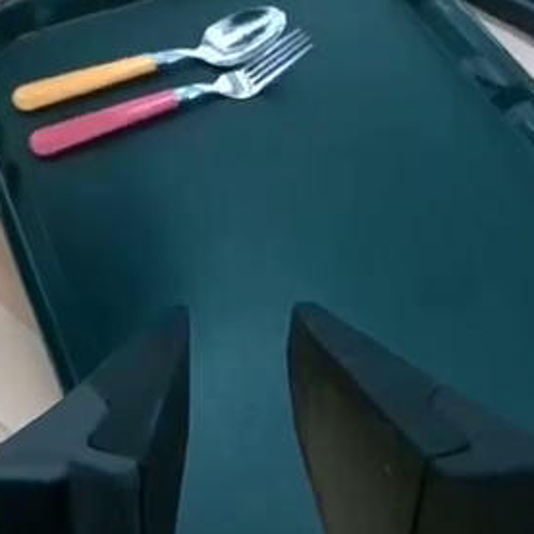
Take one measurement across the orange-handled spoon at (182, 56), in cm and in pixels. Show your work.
True span ~ 20.0 cm
Edges: (26, 110), (283, 22)
Span in the image = sqrt((283 - 26)**2 + (110 - 22)**2) = 272 px
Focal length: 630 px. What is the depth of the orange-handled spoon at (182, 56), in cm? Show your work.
Distance = focal length * true span / span in the image = 630 * 20.0 / 272 = 46.3 cm
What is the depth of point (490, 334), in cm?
36.2
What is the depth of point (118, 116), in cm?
41.2
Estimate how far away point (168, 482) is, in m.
0.076
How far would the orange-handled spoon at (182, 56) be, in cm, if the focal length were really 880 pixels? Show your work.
Distance = focal length * true span / span in the image = 880 * 20.0 / 272 = 64.7 cm
